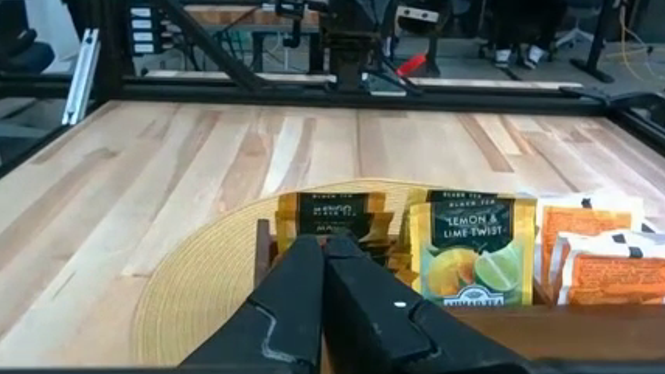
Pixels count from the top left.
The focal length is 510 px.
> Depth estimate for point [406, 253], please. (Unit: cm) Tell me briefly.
Close to 27.9 cm.
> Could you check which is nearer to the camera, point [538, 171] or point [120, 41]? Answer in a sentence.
Point [538, 171] is closer to the camera.
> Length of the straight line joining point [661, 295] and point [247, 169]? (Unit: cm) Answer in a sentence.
I get 37.4 cm.
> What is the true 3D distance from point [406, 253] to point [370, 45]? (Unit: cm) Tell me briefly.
Around 32.5 cm.
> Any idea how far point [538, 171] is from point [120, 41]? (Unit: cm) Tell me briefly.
Somewhere around 59.7 cm.
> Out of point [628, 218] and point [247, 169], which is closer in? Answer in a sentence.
The closer one is point [628, 218].
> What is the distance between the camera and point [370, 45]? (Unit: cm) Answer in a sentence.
The depth is 54.6 cm.
